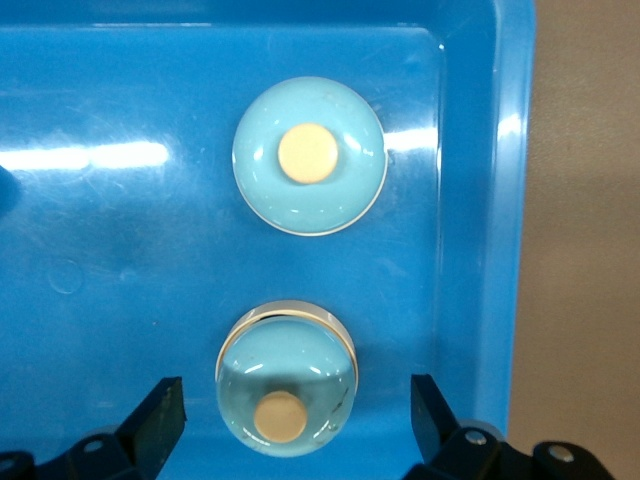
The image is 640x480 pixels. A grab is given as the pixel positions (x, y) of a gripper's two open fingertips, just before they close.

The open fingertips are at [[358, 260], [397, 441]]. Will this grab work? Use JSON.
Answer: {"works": false, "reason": "misses"}

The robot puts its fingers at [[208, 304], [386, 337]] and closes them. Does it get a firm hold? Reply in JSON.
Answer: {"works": false, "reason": "slips"}

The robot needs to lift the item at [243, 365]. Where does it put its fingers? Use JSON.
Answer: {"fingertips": [[199, 355], [375, 381]]}

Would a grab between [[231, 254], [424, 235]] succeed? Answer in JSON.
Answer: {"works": false, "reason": "slips"}

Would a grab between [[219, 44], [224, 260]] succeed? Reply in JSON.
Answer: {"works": false, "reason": "slips"}

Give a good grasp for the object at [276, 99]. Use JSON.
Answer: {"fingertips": [[213, 181], [409, 139]]}

